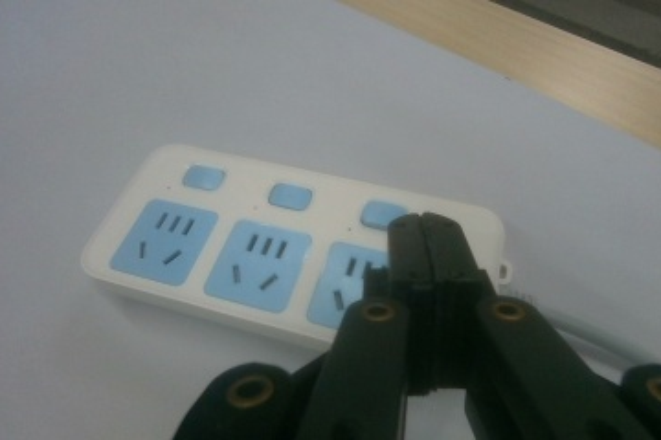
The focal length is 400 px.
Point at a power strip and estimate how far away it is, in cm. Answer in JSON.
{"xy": [237, 241], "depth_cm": 16.4}
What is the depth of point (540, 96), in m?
0.246
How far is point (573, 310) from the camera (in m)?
0.180
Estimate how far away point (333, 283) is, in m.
0.155
